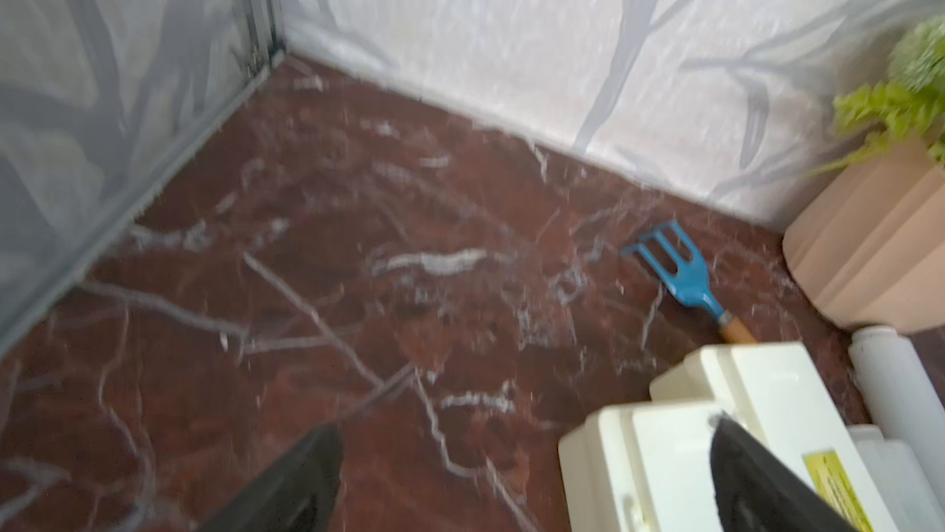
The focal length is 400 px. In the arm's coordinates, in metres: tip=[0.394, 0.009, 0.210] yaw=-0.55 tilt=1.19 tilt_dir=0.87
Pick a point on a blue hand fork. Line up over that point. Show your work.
Blue hand fork: at (687, 283)
Going straight down, the gripper lands at: (413, 519)
Error right in the picture ≈ 0.239 m
Error up in the picture ≈ 0.184 m
Picture right, in the arm's axes = (cos(yaw), sin(yaw)) = (cos(-0.55), sin(-0.55)) = (0.853, -0.523)
Picture up, in the arm's axes = (-sin(yaw), cos(yaw)) = (0.523, 0.853)
Move = error right · picture right + error up · picture up = 0.239 · (0.853, -0.523) + 0.184 · (0.523, 0.853) = (0.300, 0.032) m
New position = tip + move = (0.394, 0.009) + (0.300, 0.032) = (0.694, 0.041) m
Length of the move = √(0.300² + 0.032²) = 0.302 m
Lined up before the move (within 0.02 m)? 0.302 ≥ 0.02, so no
